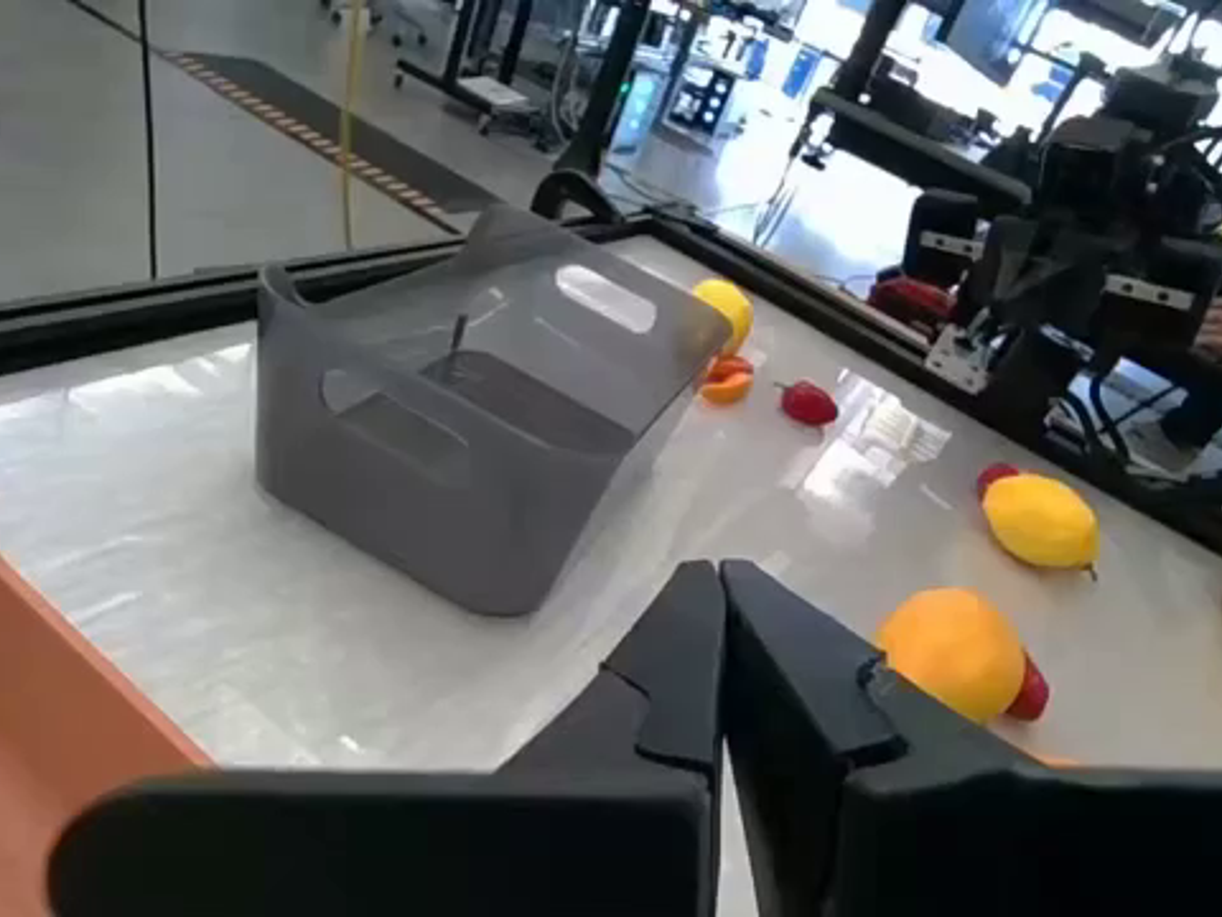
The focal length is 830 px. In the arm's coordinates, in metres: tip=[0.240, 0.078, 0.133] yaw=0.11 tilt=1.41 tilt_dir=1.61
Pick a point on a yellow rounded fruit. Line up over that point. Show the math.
Yellow rounded fruit: at (1042, 518)
Spot straight below the gripper: below the image
Offset right in the image ≈ 0.290 m
Offset up in the image ≈ 0.323 m
Image right, in the arm's axes = (cos(yaw), sin(yaw)) = (cos(0.11), sin(0.11)) = (0.994, 0.110)
Image up, in the arm's axes = (-sin(yaw), cos(yaw)) = (-0.110, 0.994)
Move = offset right × image right + offset up × image up = 0.290 × (0.994, 0.110) + 0.323 × (-0.110, 0.994) = (0.253, 0.353) m
Goal = tip + move = (0.240, 0.078) + (0.253, 0.353) = (0.493, 0.431) m
Length of the move = √(0.253² + 0.353²) = 0.434 m
Lined up already (within 0.02 m)? 0.434 ≥ 0.02, so no
